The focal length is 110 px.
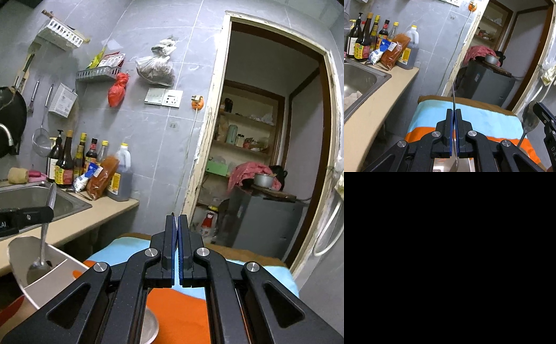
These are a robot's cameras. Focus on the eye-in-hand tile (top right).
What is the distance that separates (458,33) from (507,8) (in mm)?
1809

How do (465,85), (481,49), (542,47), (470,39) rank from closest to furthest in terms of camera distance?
(470,39) → (542,47) → (465,85) → (481,49)

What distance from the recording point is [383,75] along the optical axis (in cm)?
43.3

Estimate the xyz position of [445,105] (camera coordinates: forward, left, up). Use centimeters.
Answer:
(40.6, 1.9, -7.5)

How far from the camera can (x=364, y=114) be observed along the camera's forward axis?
223mm

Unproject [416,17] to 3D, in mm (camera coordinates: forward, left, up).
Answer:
(559, 208, 422)

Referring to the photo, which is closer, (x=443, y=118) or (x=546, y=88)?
(x=443, y=118)

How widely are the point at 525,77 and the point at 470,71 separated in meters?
0.728

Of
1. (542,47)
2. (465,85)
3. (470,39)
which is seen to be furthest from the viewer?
(465,85)

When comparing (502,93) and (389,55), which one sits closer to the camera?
(389,55)

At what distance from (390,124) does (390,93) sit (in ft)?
2.247

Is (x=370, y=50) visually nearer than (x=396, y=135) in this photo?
Yes

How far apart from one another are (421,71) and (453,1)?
503 millimetres

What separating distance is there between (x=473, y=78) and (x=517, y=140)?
100.3 centimetres

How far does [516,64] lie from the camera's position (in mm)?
1316

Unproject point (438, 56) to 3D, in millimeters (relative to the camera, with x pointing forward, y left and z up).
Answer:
(675, 73, 184)

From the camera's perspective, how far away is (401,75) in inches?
19.97

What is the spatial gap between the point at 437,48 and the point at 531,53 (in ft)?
3.832

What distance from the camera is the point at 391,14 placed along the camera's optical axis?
53.0 cm

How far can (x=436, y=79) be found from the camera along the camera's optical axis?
29.02 inches

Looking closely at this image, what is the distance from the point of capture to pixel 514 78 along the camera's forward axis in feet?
4.056

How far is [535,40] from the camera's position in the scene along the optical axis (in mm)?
996

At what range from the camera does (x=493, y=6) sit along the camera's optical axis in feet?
5.159
